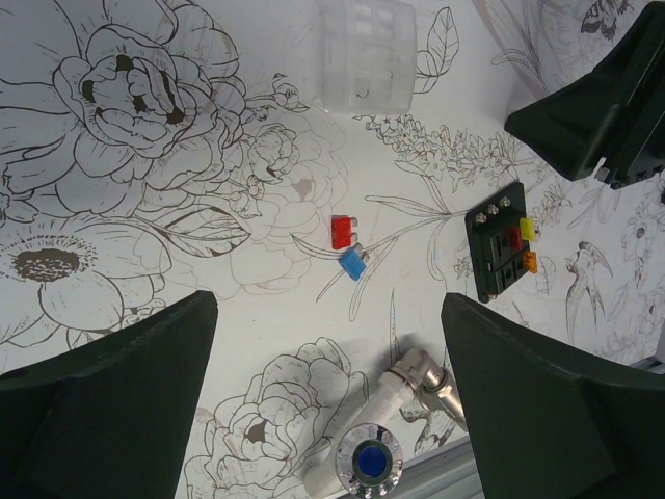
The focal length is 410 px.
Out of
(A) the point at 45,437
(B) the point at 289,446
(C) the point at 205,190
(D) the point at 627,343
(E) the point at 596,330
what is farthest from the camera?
(D) the point at 627,343

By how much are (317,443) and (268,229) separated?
15.9 cm

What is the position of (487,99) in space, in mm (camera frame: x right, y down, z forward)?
(116, -113, 303)

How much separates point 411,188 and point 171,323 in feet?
0.678

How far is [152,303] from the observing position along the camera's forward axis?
203mm

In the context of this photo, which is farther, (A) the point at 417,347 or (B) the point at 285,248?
(A) the point at 417,347

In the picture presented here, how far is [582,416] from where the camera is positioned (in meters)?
0.066

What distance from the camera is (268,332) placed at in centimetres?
24.4

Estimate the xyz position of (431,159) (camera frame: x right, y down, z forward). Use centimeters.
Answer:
(6.9, -6.4, 28.5)

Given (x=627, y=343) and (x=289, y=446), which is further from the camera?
(x=627, y=343)

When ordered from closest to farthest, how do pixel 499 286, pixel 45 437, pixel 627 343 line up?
pixel 45 437 → pixel 499 286 → pixel 627 343

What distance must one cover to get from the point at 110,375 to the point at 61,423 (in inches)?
0.58

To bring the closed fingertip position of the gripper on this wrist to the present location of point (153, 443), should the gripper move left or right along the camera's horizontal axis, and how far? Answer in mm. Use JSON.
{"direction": "left", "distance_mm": 37}

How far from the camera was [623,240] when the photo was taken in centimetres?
48.5

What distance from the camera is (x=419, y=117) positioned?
27.1 centimetres

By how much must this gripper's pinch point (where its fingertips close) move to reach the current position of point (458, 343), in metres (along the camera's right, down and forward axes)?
(0.047, 0.012, -0.019)

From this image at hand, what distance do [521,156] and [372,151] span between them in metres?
0.158

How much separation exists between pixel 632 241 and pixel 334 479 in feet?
1.536

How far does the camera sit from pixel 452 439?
1.236ft

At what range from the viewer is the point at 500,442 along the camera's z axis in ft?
0.323

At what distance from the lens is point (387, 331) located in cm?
29.8

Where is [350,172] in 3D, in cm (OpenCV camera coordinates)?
(1.1, -4.8, 25.1)

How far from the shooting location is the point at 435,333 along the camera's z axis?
12.94 inches

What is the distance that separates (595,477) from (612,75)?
0.817 ft

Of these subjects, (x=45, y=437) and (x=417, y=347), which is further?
(x=417, y=347)

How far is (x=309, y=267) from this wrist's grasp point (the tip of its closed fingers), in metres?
0.100

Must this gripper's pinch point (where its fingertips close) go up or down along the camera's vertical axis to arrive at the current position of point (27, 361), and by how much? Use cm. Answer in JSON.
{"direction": "down", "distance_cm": 3.1}
